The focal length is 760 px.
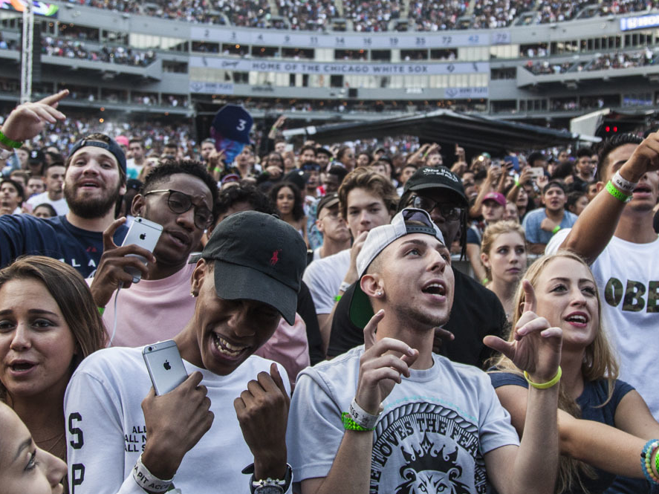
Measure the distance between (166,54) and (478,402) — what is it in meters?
54.4

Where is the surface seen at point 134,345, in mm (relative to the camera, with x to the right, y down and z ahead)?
(-811, 402, 3248)

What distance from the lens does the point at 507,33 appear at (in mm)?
53634

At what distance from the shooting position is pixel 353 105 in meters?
57.7

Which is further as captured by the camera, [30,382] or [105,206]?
[105,206]

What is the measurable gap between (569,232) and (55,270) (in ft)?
7.82

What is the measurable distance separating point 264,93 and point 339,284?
5280 cm

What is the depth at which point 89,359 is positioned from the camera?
90.4 inches

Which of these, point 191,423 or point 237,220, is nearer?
point 191,423

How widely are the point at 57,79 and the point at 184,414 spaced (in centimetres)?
5227

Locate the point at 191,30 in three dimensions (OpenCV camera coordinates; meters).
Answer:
(-10.02, -15.70, 54.46)

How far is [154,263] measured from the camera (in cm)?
338

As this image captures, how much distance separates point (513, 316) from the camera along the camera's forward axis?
3652 millimetres

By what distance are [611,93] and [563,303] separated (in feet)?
170

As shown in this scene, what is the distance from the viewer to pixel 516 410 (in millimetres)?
2684

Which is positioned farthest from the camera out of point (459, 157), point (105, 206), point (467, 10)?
point (467, 10)

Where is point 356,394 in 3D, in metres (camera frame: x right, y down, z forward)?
(0.07, 0.39, 2.08)

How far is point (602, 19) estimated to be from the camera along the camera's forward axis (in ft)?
161

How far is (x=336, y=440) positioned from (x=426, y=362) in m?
0.44

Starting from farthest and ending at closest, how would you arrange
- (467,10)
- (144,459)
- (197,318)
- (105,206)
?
(467,10) → (105,206) → (197,318) → (144,459)

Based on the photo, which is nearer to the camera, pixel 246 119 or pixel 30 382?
pixel 30 382

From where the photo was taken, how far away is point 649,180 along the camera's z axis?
12.7 ft

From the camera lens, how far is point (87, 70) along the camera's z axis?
49840mm
